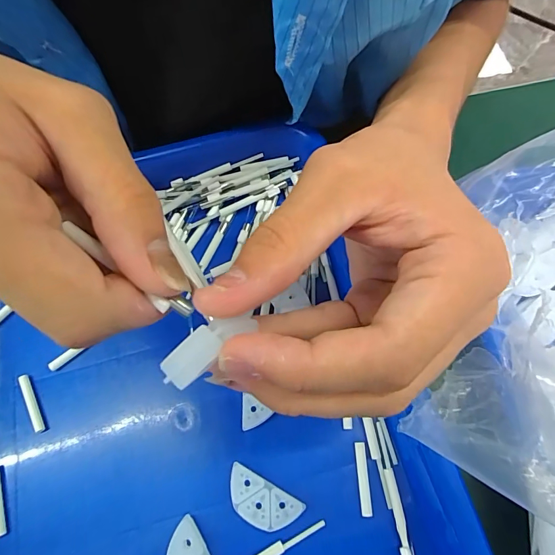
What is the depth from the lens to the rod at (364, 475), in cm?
19.7
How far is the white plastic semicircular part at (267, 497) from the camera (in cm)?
19.3
